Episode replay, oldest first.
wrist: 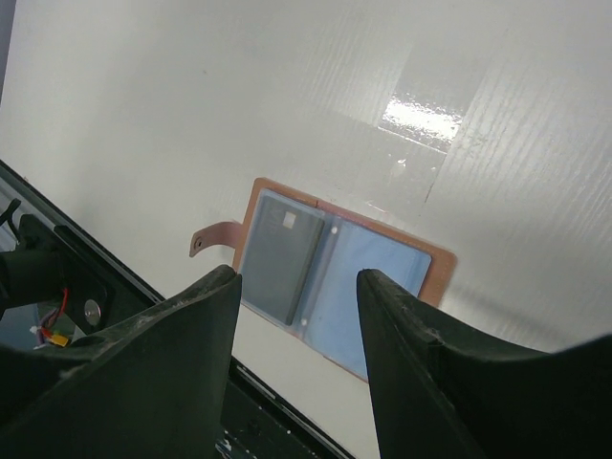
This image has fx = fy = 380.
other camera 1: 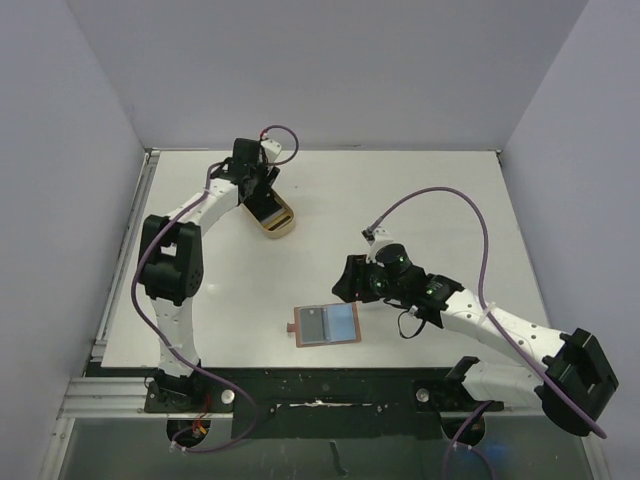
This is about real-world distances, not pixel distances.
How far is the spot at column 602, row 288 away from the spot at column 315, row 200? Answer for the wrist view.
175 mm
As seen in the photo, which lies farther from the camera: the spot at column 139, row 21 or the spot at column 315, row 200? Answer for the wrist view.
the spot at column 139, row 21
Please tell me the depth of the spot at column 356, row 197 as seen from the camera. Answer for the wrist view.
259 mm
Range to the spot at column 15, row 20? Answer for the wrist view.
480 mm
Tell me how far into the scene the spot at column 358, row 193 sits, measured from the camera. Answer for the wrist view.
258 mm
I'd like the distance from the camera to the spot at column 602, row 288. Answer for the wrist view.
193 mm
